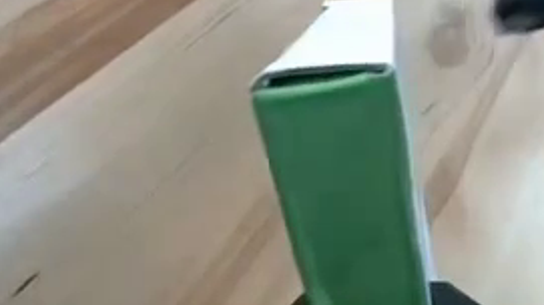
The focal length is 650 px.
Operator: So how far away from us is pixel (540, 117) in this picture? Use metres. Return JSON.
Robot: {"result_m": 0.277}
Operator: Give the range difference of pixel (119, 289) relative to pixel (432, 289). Use metres. Return JSON.
Robot: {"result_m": 0.045}
Operator: distance camera pixel (139, 75)
Use metres. Return JSON.
Robot: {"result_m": 0.161}
Operator: quick check: pixel (243, 3) or pixel (187, 213) closer to cam? Return JSON.
Robot: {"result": "pixel (187, 213)"}
Operator: Give me the direct distance from pixel (243, 3) to pixel (540, 117). Use metres. Return JSON.
Robot: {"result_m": 0.157}
Operator: From this vantage point, how far off is pixel (189, 181)? Use metres. Return JSON.
Robot: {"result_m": 0.161}
Operator: how far away is pixel (119, 289) from pixel (139, 75)
Use metres. Return JSON.
Robot: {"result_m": 0.051}
